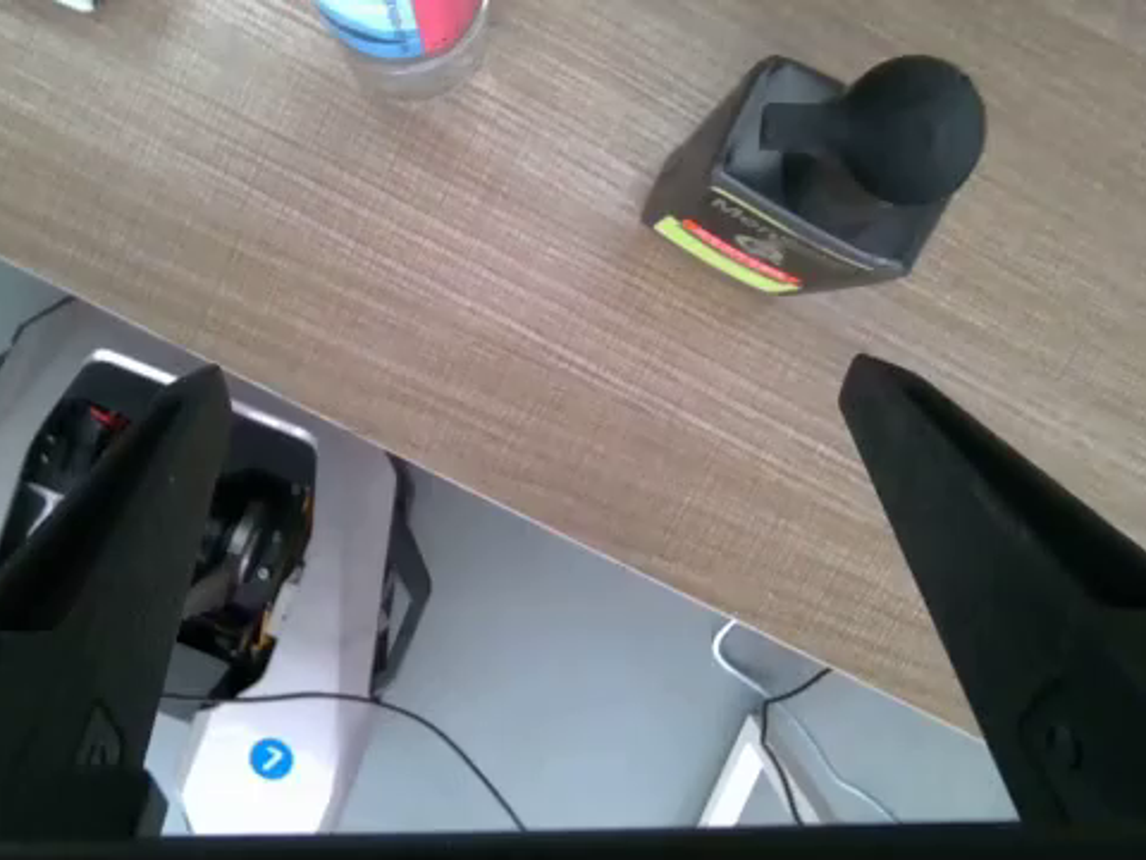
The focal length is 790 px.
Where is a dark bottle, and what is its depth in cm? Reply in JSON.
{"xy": [803, 189], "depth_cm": 19.6}
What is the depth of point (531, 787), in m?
1.125
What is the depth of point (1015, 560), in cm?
8.4
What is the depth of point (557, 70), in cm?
29.6
